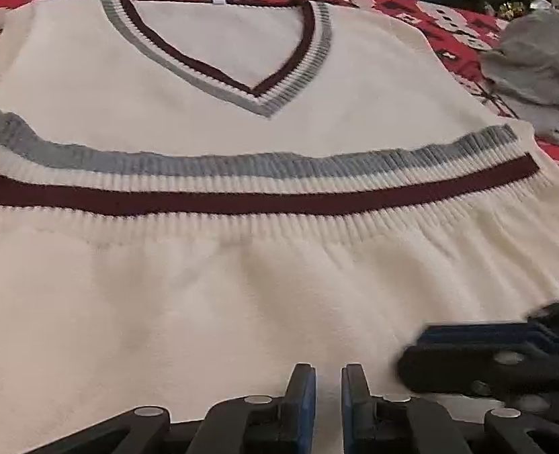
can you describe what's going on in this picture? a cream knit garment with a v-neck and grey and dark maroon stripes is spread out and fills most of the view. behind it there's some red patterned fabric and a bit of crumpled grey cloth at the upper right. black gripper parts stick in from the bottom and right edges.
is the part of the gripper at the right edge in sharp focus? no, the black part at the right edge looks blurry.
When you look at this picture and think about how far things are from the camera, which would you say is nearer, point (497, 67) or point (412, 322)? point (412, 322)
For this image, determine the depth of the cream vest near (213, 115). 283 millimetres
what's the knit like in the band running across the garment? it has a ribbed texture with fine vertical ridges.
